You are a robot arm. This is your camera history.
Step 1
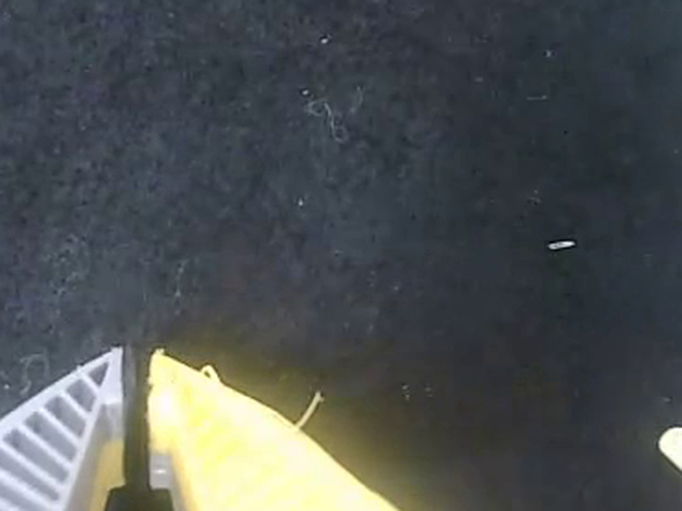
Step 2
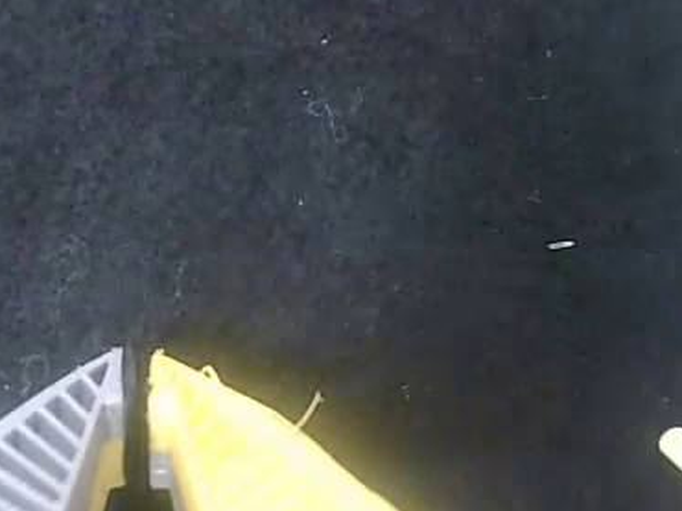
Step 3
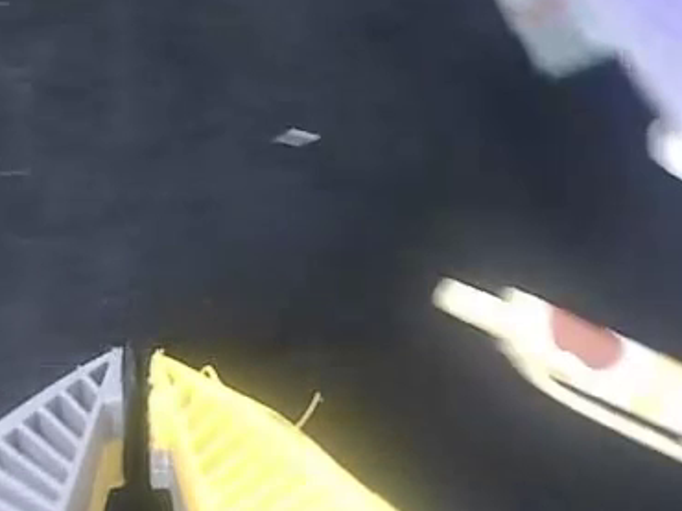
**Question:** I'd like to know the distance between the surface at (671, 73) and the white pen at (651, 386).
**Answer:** 2.2in

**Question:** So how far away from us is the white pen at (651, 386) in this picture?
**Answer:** 6.2in

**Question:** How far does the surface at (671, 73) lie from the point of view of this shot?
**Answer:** 6.4in

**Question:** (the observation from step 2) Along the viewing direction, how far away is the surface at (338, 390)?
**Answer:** 5.5in

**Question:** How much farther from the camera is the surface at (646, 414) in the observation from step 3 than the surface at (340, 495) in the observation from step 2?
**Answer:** 2.2in

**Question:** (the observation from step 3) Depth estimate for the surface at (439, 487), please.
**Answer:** 5.8in

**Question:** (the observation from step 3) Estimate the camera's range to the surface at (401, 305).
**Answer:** 5.9in

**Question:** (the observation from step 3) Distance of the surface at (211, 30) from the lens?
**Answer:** 5.7in

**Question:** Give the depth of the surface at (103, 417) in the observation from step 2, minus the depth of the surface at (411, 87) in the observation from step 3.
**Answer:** -1.4in

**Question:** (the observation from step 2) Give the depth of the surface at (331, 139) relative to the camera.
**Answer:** 5.8in

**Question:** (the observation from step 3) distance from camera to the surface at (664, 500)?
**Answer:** 6.1in

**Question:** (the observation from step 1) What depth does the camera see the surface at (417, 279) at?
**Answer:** 5.7in

